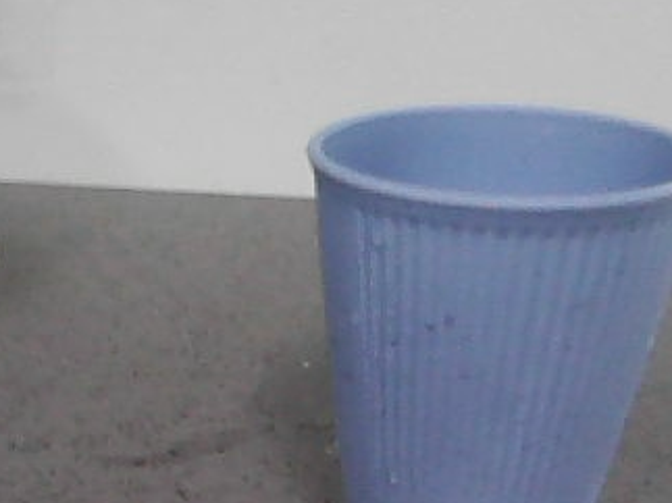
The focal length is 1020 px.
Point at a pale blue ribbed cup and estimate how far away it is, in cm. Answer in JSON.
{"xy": [502, 242], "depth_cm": 18.7}
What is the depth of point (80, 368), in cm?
36.9
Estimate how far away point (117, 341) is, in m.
0.390
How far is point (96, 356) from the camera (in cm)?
37.8
